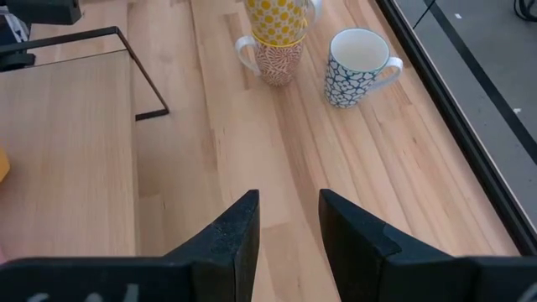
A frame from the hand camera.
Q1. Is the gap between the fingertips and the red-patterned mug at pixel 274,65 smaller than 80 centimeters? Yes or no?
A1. Yes.

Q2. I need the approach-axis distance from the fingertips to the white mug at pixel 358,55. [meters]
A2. About 0.342 meters.

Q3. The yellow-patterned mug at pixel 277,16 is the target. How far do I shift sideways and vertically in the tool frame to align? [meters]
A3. 0.002 meters to the right / 0.099 meters up.

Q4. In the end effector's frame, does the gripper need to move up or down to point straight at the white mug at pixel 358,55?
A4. Up.

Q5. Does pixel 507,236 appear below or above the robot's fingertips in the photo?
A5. Below.

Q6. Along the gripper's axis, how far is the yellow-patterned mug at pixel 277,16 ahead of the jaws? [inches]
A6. About 11.7 inches.

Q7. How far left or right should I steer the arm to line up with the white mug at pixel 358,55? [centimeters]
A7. 12.7 centimeters to the right.

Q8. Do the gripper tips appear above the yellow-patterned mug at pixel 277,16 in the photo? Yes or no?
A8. No.

